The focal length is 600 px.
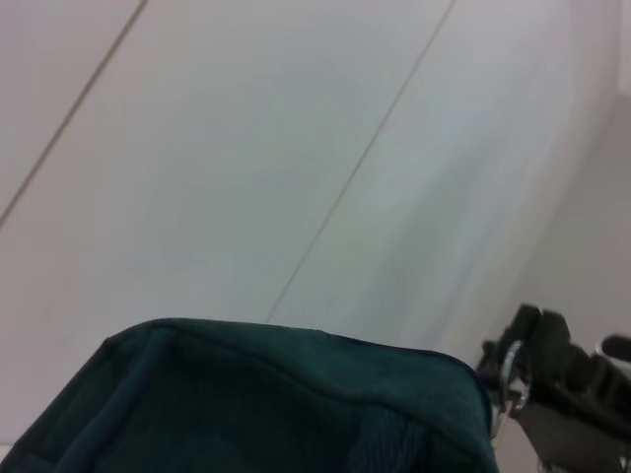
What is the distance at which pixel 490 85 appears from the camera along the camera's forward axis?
97.0cm

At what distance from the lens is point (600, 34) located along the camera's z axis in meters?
1.33

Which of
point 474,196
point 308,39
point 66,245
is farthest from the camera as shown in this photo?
point 474,196

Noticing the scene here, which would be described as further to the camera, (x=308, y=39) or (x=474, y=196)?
(x=474, y=196)

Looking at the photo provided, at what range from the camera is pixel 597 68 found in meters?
1.42

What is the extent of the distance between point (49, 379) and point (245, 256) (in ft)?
0.74

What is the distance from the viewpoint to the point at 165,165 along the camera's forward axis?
0.51 meters

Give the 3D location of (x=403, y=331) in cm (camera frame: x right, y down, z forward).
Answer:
(18.1, 17.7, 114.4)

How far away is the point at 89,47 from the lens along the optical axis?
0.41m

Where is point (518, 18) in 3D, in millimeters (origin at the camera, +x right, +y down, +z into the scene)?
(325, -344, 941)

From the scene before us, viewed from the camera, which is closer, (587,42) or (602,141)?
(587,42)

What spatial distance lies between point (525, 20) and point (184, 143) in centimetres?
68.9

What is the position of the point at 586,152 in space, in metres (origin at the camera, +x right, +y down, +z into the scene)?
(0.773, -0.243, 1.690)

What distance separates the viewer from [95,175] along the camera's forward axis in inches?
18.08

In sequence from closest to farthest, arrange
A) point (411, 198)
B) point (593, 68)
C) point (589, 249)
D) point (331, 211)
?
point (331, 211), point (411, 198), point (593, 68), point (589, 249)

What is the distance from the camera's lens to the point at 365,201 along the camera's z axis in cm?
80.8

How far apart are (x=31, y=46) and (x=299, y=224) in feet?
1.23

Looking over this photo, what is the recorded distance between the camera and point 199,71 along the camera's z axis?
0.49 meters

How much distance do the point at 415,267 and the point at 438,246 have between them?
0.07 metres

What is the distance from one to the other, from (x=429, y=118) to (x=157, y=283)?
0.48 metres

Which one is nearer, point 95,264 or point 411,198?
point 95,264

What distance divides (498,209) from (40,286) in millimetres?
1032

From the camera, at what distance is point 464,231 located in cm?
117.5
